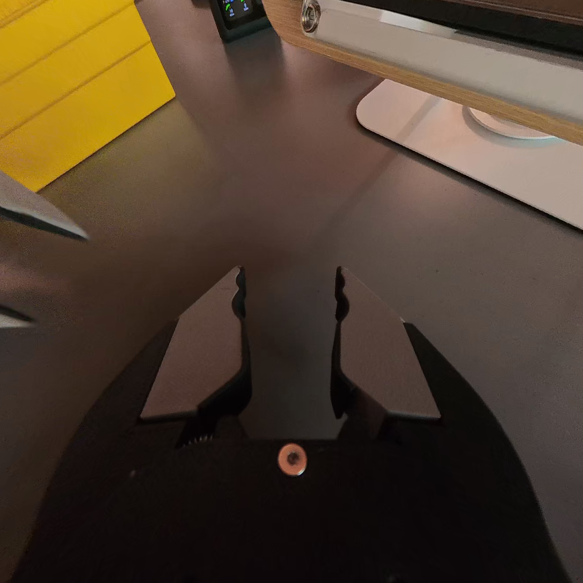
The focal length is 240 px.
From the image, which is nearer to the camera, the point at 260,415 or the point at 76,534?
the point at 76,534

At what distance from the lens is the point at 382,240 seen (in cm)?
17.6

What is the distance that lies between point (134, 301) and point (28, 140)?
0.20 metres

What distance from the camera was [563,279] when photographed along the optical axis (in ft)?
0.48

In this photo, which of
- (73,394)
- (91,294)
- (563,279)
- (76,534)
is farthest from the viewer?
(91,294)

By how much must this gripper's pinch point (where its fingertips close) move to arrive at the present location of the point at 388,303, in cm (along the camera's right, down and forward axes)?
(6.4, 2.2, 0.6)

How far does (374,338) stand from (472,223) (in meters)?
0.14

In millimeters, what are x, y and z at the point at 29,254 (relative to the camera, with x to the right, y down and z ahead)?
(-252, -35, 235)

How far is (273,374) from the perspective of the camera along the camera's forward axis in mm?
155

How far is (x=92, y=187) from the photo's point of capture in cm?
25.7

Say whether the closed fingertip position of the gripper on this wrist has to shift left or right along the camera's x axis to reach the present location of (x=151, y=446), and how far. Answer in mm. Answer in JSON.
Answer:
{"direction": "left", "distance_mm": 31}

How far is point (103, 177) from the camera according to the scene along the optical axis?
0.26 m

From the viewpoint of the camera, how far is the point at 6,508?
152 mm

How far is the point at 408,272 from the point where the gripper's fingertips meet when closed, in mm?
80

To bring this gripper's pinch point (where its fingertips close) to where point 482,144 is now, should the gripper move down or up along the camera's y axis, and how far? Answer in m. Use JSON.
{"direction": "up", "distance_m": 0.098}

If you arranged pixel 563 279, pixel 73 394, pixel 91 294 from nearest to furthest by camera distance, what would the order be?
1. pixel 563 279
2. pixel 73 394
3. pixel 91 294

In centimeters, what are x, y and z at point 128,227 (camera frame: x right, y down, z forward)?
(-15.1, -5.9, 22.6)

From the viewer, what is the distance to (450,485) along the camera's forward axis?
1.83 inches

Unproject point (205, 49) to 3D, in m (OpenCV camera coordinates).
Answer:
(-0.114, -0.320, 0.322)

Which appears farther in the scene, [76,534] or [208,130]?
[208,130]

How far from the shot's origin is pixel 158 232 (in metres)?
0.22

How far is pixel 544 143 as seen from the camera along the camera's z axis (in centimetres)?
17.7

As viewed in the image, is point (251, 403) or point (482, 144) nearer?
point (251, 403)

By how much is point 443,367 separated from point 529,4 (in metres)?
0.13

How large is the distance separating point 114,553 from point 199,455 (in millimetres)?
17

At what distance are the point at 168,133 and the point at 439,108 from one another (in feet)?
0.88

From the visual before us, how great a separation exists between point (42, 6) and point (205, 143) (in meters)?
0.14
